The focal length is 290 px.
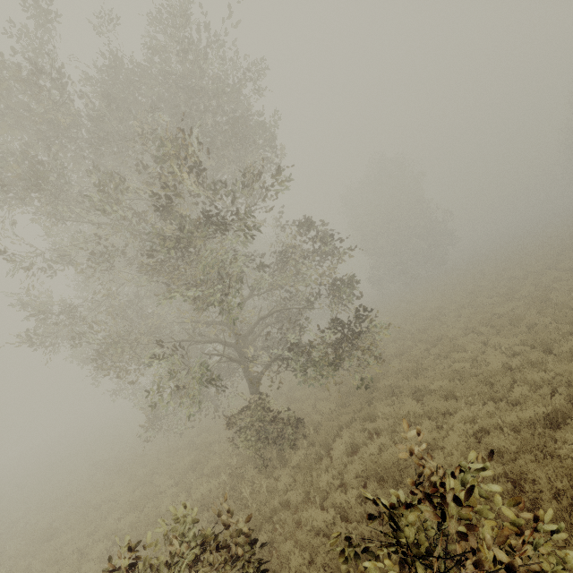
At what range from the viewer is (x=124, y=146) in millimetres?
10242

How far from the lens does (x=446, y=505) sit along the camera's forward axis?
224 cm

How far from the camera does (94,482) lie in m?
16.2

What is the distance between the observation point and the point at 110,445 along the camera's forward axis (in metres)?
22.9

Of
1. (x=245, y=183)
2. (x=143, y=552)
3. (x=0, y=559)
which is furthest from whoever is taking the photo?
(x=0, y=559)

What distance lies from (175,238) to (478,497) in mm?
8003

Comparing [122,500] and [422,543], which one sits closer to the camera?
[422,543]

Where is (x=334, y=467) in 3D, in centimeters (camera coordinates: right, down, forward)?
(139, 528, 834)

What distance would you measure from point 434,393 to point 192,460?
10.5 meters

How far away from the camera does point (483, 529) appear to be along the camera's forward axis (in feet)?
8.16

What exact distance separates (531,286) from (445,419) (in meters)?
12.5

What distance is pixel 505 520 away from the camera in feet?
10.6

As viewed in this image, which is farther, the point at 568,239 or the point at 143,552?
the point at 568,239

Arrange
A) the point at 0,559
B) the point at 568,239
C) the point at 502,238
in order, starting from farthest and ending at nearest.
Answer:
1. the point at 502,238
2. the point at 568,239
3. the point at 0,559

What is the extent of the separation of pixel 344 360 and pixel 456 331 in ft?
21.4

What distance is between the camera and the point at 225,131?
11.3 metres

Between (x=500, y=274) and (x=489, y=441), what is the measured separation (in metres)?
19.9

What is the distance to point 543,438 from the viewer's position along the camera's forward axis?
20.6 feet

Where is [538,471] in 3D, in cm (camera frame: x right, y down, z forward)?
(441, 324, 502)

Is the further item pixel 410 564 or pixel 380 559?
pixel 380 559

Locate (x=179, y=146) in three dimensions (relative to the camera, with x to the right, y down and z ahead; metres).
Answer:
(-2.74, -3.58, 7.32)

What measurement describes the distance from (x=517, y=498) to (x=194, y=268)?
331 inches
